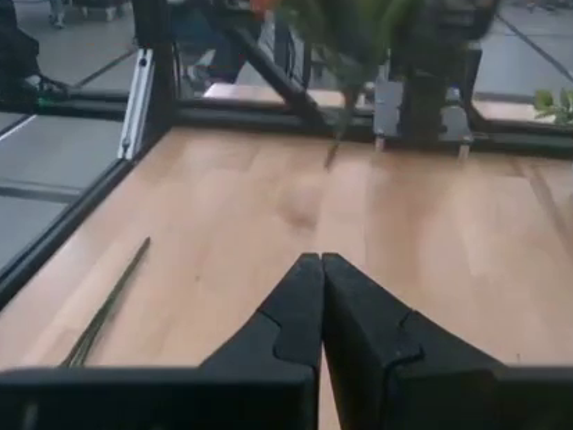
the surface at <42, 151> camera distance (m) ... 2.174
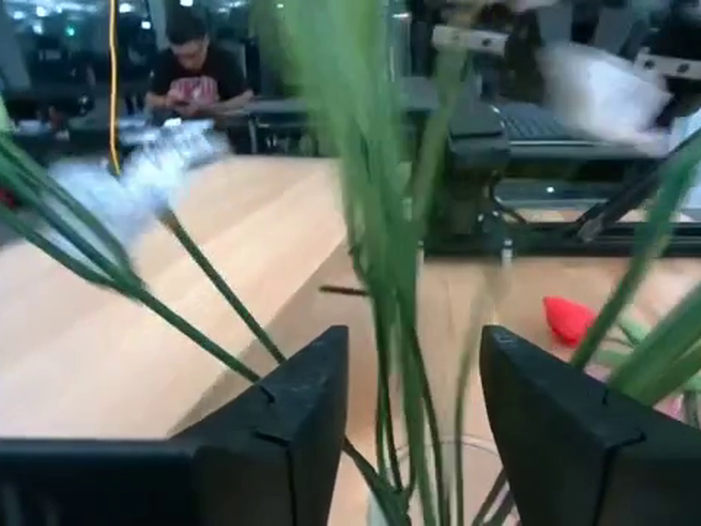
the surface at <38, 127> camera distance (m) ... 1.816
